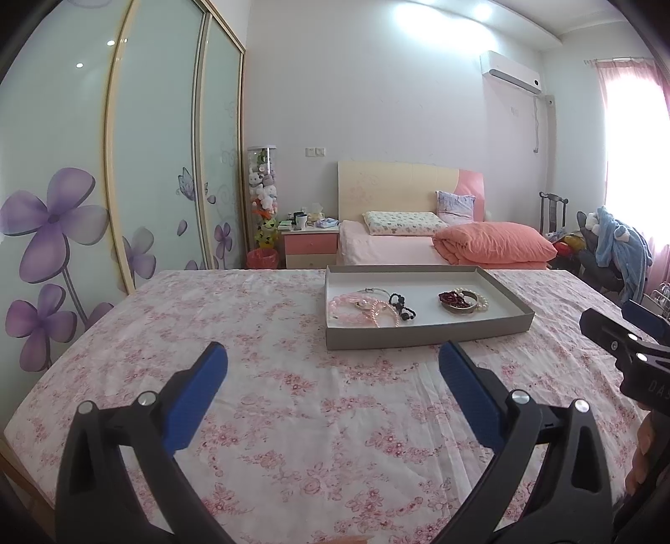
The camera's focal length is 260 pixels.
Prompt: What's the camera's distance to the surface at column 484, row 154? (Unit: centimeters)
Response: 214.1 cm

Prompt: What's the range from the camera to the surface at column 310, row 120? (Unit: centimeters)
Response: 201.8 cm

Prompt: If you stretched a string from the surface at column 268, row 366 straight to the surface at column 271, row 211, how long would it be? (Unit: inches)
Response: 79.9 in

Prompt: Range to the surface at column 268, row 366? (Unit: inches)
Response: 11.1 in

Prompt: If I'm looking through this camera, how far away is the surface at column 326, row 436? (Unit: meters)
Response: 0.198 m

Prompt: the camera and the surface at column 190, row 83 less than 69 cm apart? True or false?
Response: false

